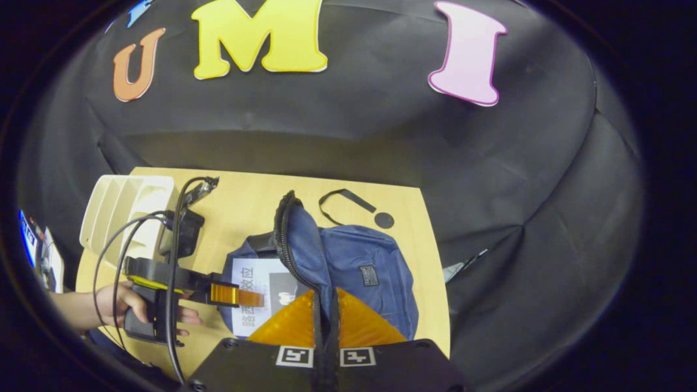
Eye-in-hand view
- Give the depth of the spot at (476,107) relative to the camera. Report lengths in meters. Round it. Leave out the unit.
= 0.40
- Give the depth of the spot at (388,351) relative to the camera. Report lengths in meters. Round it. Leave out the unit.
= 0.06
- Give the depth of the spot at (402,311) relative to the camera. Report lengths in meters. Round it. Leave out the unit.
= 0.33
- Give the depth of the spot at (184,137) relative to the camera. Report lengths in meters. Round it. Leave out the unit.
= 0.53
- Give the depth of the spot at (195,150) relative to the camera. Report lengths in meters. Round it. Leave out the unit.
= 0.58
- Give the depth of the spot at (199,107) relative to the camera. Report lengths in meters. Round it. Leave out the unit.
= 0.45
